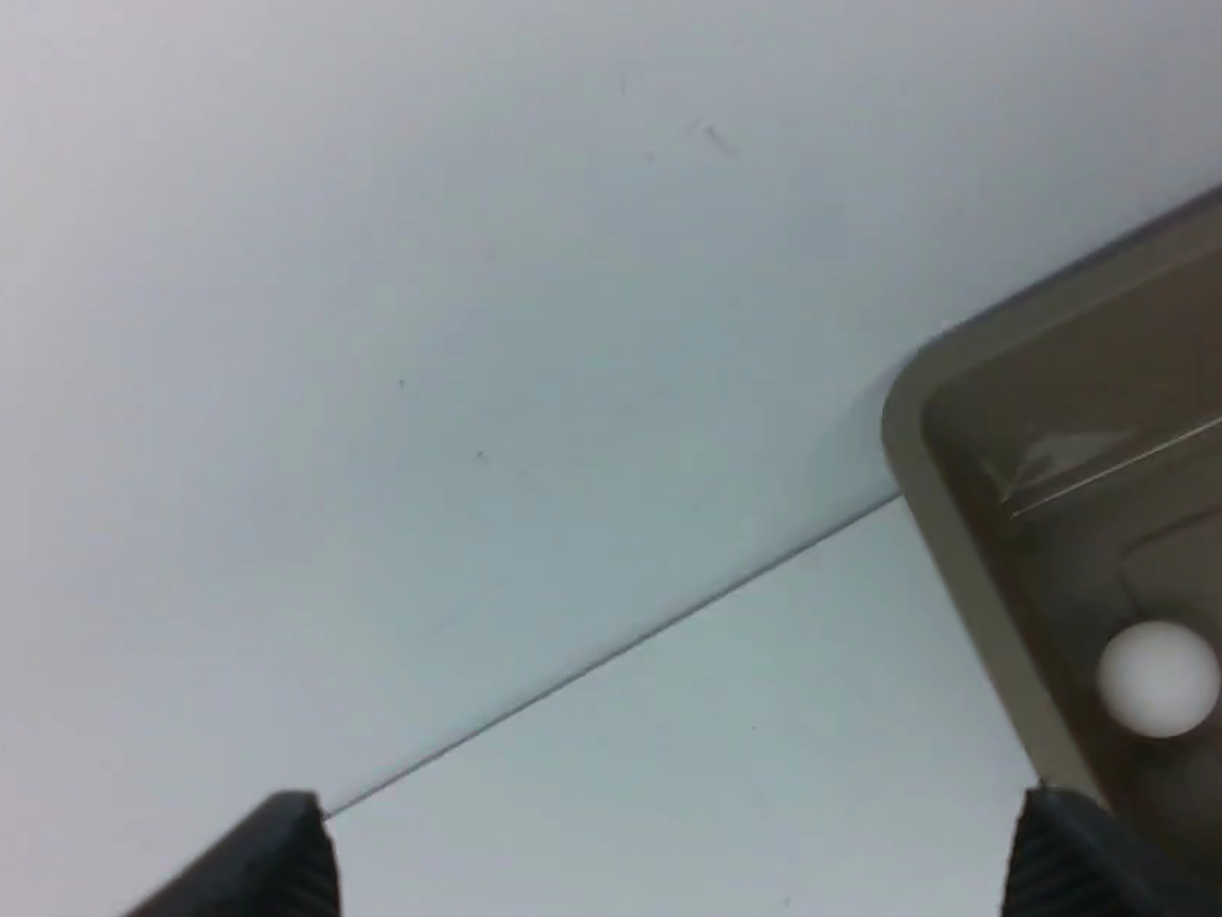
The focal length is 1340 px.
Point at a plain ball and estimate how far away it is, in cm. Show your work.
Position in the image: (1157, 672)
Opposite edges: (1140, 734), (1177, 623)
Size in the image = sqrt((1177 - 1140)**2 + (734 - 623)**2) = 117 px
Physical size ~ 4.1 cm
Depth = focal length * physical size / size in the image = 1340 * 4.1 / 117 = 47.0 cm
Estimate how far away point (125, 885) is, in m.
0.566
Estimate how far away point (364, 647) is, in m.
0.493
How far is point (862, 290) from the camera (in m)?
0.442
